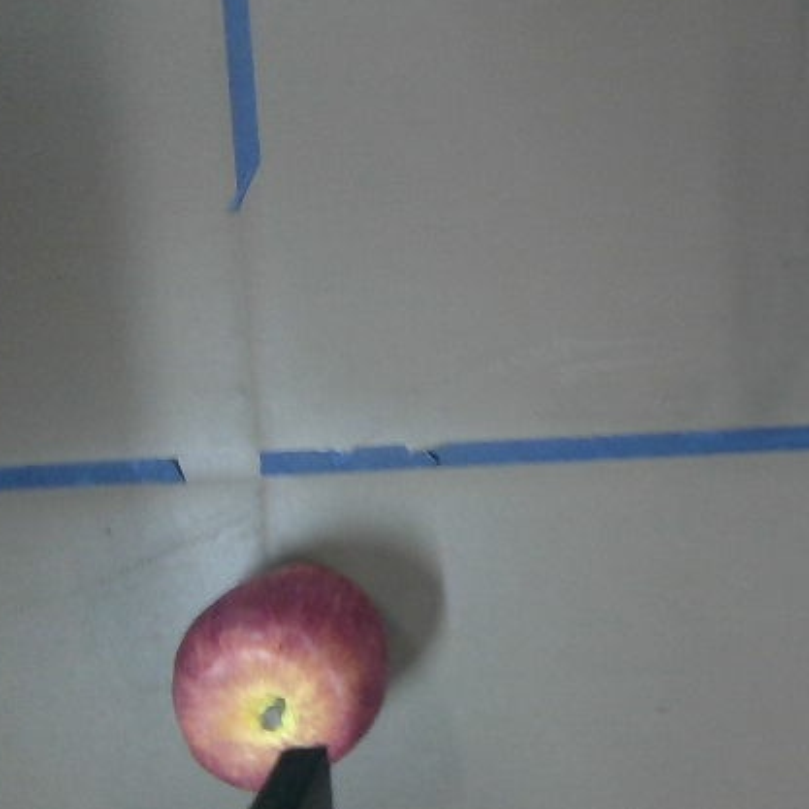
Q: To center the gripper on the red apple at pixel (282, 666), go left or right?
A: left
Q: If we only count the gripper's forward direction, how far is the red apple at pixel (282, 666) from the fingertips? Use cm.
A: about 14.2 centimeters
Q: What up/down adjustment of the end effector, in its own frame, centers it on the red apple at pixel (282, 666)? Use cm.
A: down 3.5 centimeters
